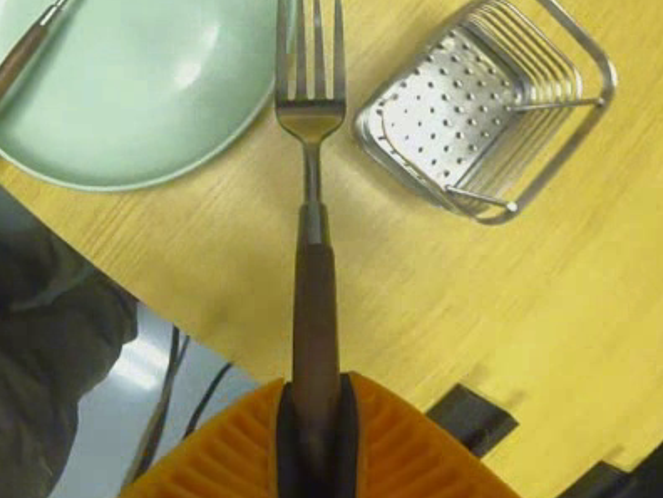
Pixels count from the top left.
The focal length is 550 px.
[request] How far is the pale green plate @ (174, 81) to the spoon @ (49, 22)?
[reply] 8.6 centimetres
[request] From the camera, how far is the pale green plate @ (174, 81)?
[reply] 28.8 centimetres
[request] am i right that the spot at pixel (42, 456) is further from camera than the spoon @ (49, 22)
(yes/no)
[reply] yes
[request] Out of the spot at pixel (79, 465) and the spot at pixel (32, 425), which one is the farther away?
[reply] the spot at pixel (79, 465)
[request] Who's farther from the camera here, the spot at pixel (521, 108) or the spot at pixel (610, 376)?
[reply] the spot at pixel (610, 376)
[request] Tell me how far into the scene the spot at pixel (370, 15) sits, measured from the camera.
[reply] 29.1 centimetres
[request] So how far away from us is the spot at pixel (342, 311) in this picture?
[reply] 33.4 centimetres
